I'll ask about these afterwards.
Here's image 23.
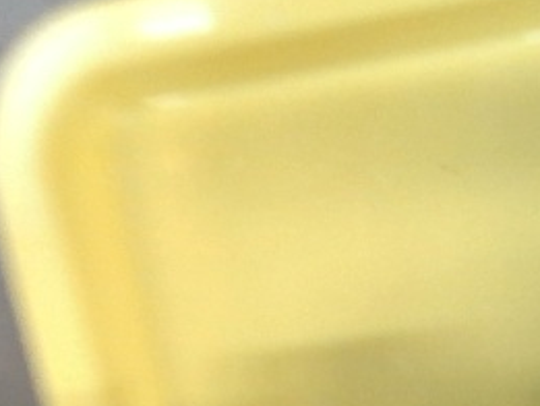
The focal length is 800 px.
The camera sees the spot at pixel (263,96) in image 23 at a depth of two hundred six millimetres.
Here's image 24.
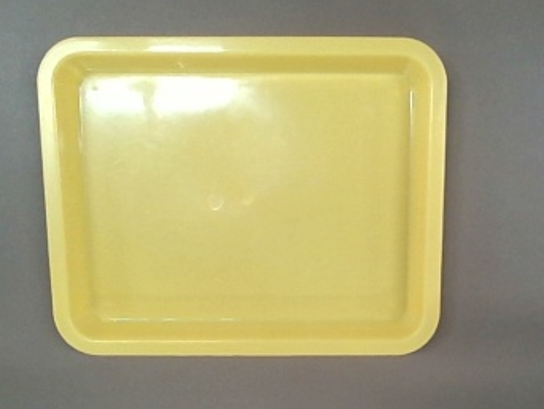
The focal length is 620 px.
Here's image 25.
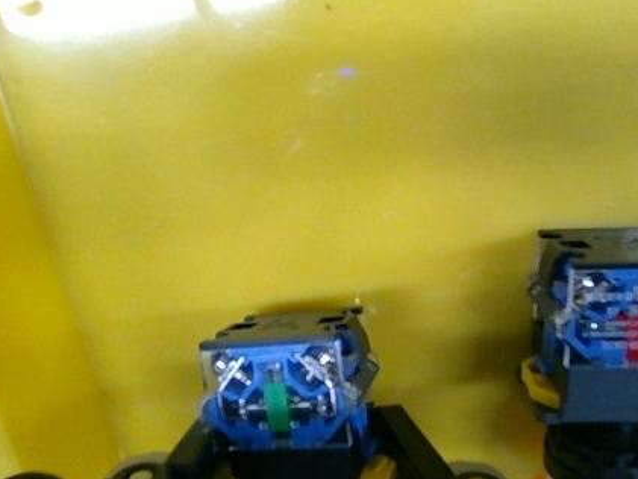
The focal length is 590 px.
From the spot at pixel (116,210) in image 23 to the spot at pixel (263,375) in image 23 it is sixty millimetres.
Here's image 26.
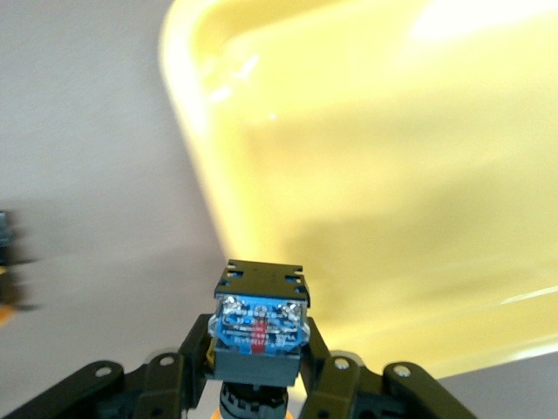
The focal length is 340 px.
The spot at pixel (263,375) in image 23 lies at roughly two hundred nineteen millimetres from the camera.
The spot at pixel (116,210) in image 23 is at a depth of two hundred nine millimetres.
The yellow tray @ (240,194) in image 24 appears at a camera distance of five hundred forty-seven millimetres.
